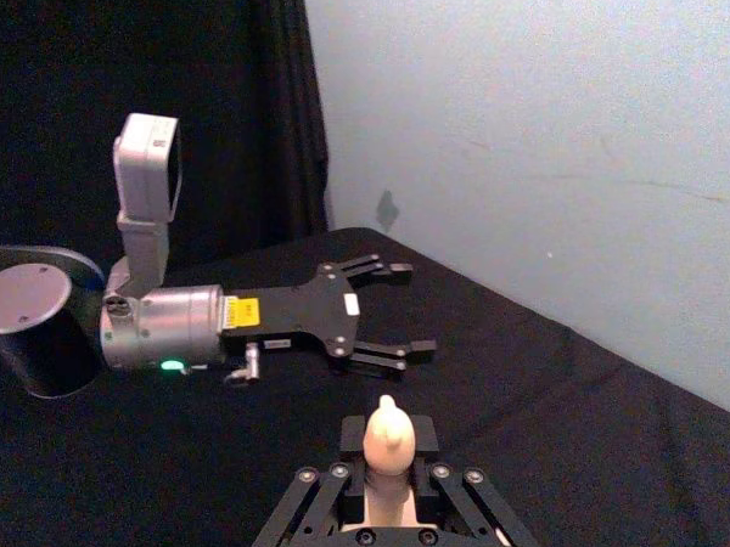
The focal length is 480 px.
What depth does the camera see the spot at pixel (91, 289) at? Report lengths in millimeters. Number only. 325
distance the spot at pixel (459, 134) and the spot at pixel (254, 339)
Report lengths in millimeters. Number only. 410
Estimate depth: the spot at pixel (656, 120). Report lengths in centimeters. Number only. 40.2
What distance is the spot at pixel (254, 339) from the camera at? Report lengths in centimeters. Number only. 32.9
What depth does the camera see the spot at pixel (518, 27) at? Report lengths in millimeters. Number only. 491
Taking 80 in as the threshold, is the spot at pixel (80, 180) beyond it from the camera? nope
